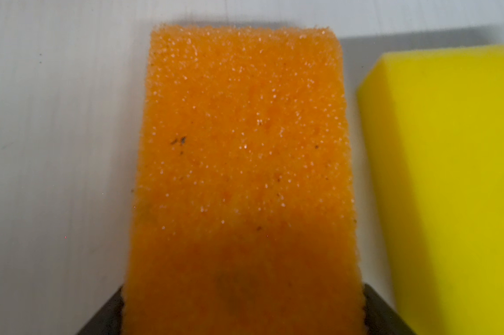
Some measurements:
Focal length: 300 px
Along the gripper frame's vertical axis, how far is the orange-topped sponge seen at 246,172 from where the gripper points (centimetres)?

up by 4

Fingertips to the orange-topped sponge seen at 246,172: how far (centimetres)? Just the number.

4

